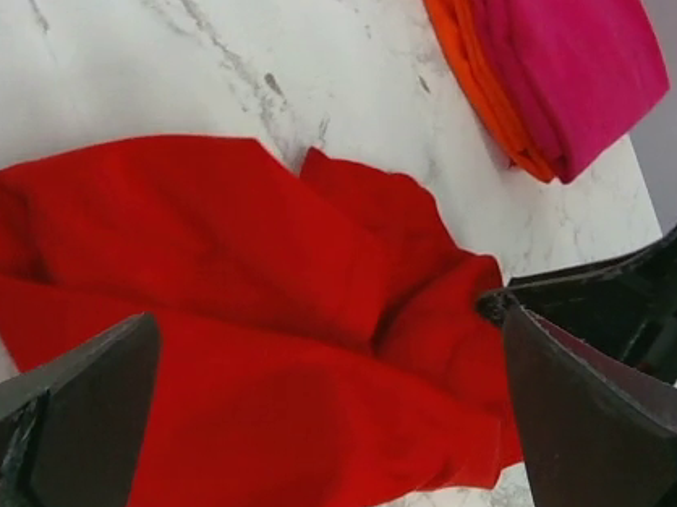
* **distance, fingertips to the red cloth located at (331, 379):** 0.108 meters.
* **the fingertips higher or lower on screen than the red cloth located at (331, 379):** Higher.
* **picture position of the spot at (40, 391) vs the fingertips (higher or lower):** Lower.
